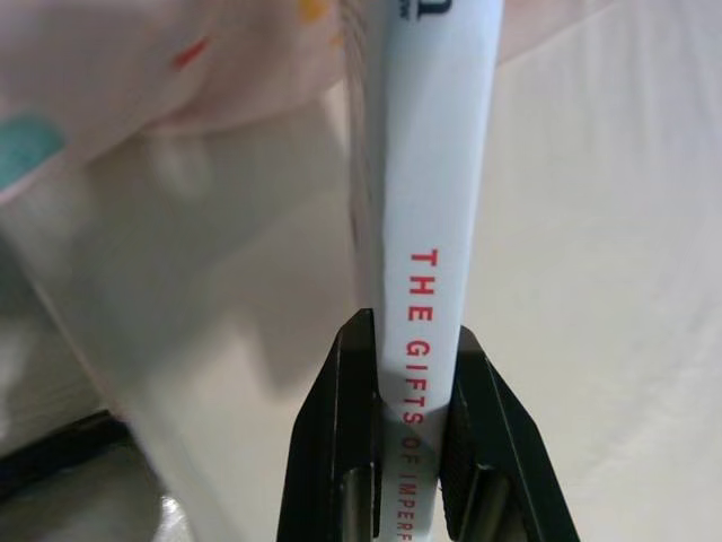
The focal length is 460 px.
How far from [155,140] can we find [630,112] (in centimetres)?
42.9

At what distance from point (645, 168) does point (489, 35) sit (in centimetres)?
45.7

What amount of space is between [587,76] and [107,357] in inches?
17.62

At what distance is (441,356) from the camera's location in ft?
0.221

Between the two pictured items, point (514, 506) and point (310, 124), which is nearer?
point (514, 506)

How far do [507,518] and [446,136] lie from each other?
52 millimetres

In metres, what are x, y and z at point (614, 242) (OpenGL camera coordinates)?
(0.210, 0.023, -0.378)

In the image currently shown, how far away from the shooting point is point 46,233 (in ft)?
0.675

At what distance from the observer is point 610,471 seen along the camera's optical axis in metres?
0.319

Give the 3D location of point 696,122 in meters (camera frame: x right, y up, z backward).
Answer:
(0.362, 0.159, -0.491)

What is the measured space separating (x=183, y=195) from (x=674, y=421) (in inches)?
15.59

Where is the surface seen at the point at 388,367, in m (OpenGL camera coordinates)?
(0.004, -0.015, -0.069)

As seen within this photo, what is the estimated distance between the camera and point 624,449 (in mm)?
330

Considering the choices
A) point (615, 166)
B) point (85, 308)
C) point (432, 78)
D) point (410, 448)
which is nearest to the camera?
point (432, 78)

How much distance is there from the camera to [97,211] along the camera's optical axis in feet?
0.698

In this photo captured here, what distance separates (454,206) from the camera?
5.8 centimetres

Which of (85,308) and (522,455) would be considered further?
(85,308)

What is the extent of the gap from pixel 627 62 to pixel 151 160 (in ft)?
1.532

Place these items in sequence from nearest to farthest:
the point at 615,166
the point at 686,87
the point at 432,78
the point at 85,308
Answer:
the point at 432,78
the point at 85,308
the point at 615,166
the point at 686,87

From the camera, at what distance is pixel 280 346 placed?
0.241 meters

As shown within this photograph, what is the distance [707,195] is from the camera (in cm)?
46.7

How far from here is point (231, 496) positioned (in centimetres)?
22.1

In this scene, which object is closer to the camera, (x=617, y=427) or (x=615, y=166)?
(x=617, y=427)
